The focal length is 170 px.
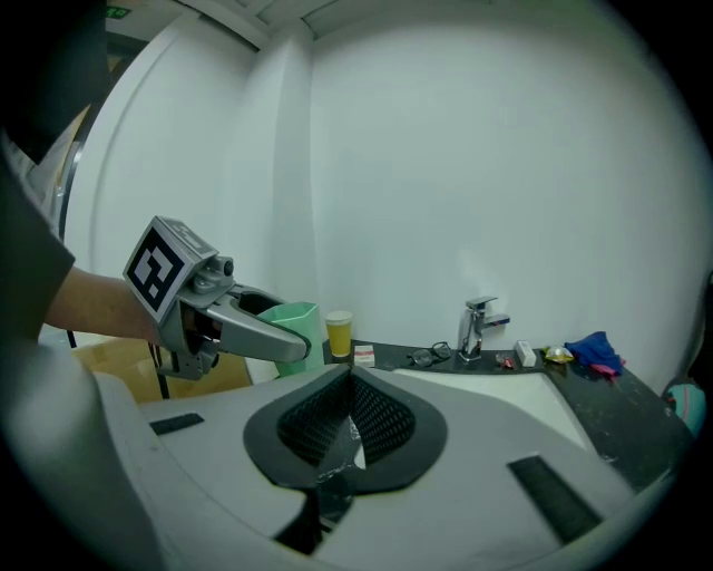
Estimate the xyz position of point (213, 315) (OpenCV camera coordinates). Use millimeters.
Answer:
(-109, 24, 109)

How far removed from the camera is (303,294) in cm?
58.7

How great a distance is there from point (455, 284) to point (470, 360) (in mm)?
229

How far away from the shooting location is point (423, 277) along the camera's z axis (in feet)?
1.653

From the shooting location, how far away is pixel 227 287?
156 mm

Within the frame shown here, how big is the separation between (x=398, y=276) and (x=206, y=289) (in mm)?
498

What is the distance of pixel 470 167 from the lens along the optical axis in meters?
0.390

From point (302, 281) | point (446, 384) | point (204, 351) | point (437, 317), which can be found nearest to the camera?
point (204, 351)

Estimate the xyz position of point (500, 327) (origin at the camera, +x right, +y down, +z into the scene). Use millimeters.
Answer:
(466, 135, 419)

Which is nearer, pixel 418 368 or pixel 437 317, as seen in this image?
pixel 418 368

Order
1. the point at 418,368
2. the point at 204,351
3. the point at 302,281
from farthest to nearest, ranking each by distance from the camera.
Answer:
the point at 302,281 → the point at 418,368 → the point at 204,351

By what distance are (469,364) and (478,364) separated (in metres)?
0.027

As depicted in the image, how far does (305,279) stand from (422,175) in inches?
20.74

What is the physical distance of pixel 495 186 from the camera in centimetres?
37.1

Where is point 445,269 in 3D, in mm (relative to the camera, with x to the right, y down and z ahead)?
(284, -46, 475)

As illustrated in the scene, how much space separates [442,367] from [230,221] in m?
0.874

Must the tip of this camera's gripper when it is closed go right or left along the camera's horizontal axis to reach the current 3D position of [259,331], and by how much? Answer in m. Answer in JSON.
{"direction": "left", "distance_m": 0.065}

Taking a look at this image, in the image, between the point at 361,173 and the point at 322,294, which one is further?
the point at 322,294

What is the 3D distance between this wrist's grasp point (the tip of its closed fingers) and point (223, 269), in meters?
0.147

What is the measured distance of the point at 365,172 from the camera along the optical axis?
0.518m

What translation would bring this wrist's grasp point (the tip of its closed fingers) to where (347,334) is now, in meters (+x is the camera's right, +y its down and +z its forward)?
(-0.008, 0.098, 0.394)

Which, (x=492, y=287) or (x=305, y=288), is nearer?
(x=492, y=287)

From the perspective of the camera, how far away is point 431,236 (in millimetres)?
477

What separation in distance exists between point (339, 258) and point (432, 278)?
32.6cm

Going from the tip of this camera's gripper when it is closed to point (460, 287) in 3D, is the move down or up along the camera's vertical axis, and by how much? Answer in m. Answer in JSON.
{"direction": "up", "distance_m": 0.045}

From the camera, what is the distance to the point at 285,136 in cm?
46.3

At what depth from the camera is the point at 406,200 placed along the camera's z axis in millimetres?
486
